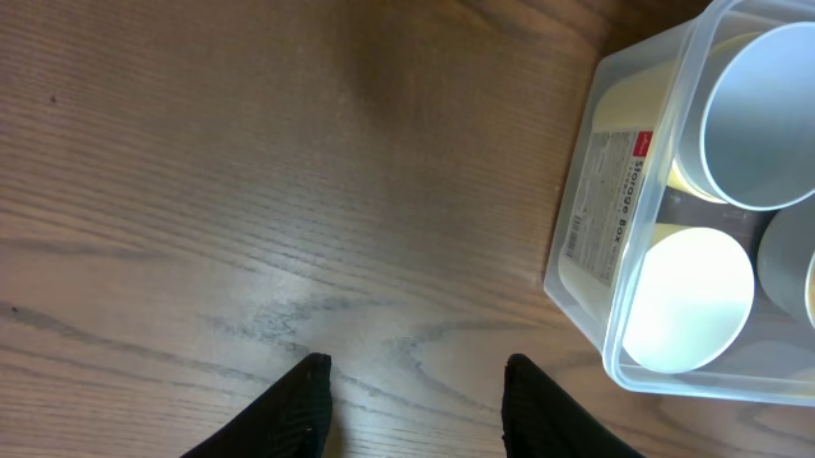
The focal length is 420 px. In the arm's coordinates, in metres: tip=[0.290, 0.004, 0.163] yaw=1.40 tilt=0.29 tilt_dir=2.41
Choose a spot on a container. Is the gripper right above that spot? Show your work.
Container: at (615, 247)
Spot straight below the gripper: (364, 229)
Offset right in the picture ≈ 0.116 m
Offset up in the picture ≈ 0.007 m, ignoring height (the point only appears below the landing spot because of the viewpoint)
Picture right, in the arm's axes = (cos(yaw), sin(yaw)) = (cos(1.40), sin(1.40)) = (0.170, 0.985)
Picture up, in the arm's axes = (-sin(yaw), cos(yaw)) = (-0.985, 0.170)
Move = offset right × picture right + offset up × picture up = 0.116 × (0.170, 0.985) + 0.007 × (-0.985, 0.170) = (0.013, 0.115) m
Goal = tip + move = (0.290, 0.004) + (0.013, 0.115) = (0.303, 0.119) m
Distance to move = √(0.013² + 0.115²) = 0.116 m
Lined up (within 0.02 m)? 0.116 ≥ 0.02, so no
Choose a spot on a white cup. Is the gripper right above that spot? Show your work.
White cup: at (692, 305)
Spot straight below the gripper: (364, 229)
Offset right in the picture ≈ 0.159 m
Offset up in the picture ≈ -0.024 m
Picture right, in the arm's axes = (cos(yaw), sin(yaw)) = (cos(1.40), sin(1.40)) = (0.170, 0.985)
Picture up, in the arm's axes = (-sin(yaw), cos(yaw)) = (-0.985, 0.170)
Move = offset right × picture right + offset up × picture up = 0.159 × (0.170, 0.985) + (-0.024) × (-0.985, 0.170) = (0.051, 0.153) m
Goal = tip + move = (0.290, 0.004) + (0.051, 0.153) = (0.341, 0.157) m
Distance to move = √(0.051² + 0.153²) = 0.161 m
Lined up (within 0.02 m)? 0.161 ≥ 0.02, so no
